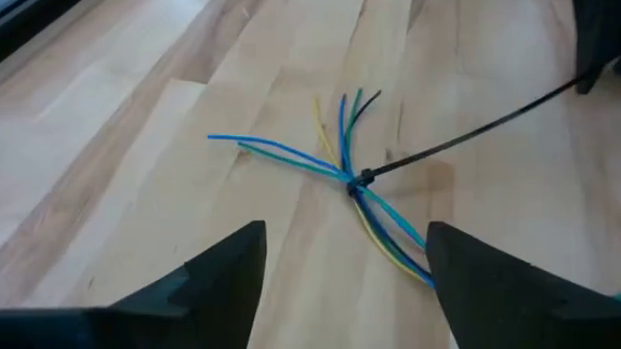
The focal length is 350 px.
depth from camera for the spot at [227, 232]
(Unit: meters)
about 0.196 m
The spot at [22, 65] from the spot at [536, 59], distance? (Unit: meters)
about 0.423 m
Has the spot at [534, 1] got more than 0.2 m of space between it and the camera?
yes
How much depth separates the spot at [461, 317] from the spot at [22, 65]? (Unit: meters)
about 0.182 m
What's the z-distance of the spot at [194, 267] from the camera? (Unit: meters)
about 0.073 m
please estimate depth for the spot at [536, 59]
(Unit: meters)
about 0.308 m
